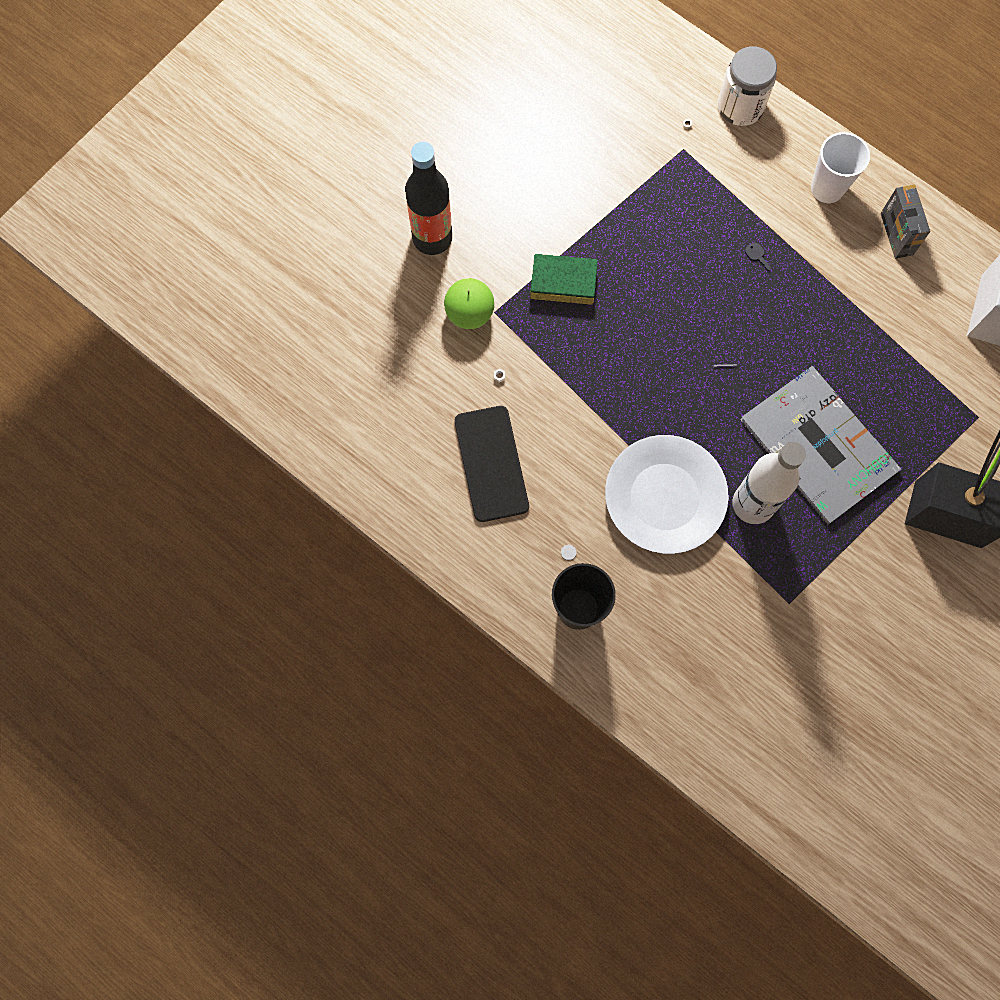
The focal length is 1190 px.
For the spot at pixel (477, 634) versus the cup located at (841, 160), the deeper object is the spot at pixel (477, 634).
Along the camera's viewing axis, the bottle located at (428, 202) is 1.61 metres out.
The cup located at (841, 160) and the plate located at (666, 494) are 0.57 metres apart.
